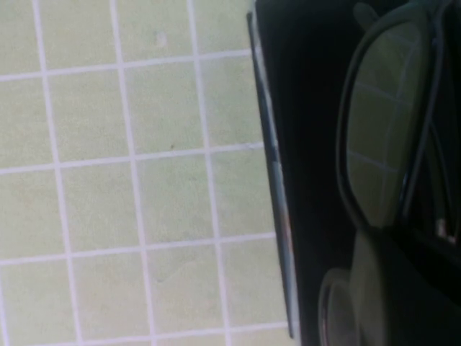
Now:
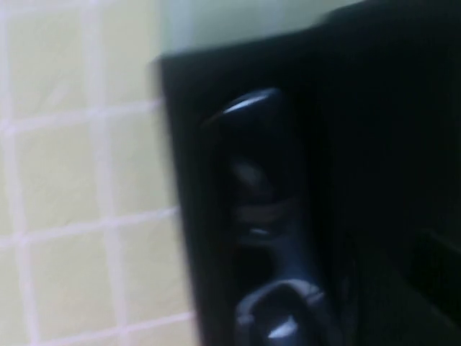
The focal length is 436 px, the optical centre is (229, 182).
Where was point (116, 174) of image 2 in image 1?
[220, 83]
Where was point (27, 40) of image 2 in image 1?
out of view
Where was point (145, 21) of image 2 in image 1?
out of view
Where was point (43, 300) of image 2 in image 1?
[146, 195]
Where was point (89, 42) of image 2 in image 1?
out of view
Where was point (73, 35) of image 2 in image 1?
out of view
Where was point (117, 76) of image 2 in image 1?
out of view
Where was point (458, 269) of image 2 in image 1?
on the gripper
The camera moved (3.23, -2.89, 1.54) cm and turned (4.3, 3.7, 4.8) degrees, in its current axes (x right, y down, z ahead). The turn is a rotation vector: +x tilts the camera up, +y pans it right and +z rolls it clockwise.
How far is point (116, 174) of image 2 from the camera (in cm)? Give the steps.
In image 1: (220, 83)
Lens distortion: small
With the camera's turn undone = (220, 83) rotated by (-4.3, -3.7, -4.8) degrees = (185, 119)
Disparity in x = 185 - 116 = 69 px
Pixels from centre = 185 - 229 = -44 px
Depth = (focal length * move right - pixels from centre * move ahead) / disparity = (436 * 3.23 - (-44) * 1.54) / 69 = (1408.28 - (-67.76)) / 69 = 1476.04 / 69 = 21.4 cm
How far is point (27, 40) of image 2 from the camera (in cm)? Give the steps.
In image 1: out of view, so can't triangulate
Depth by eye ≈ 21.1 cm
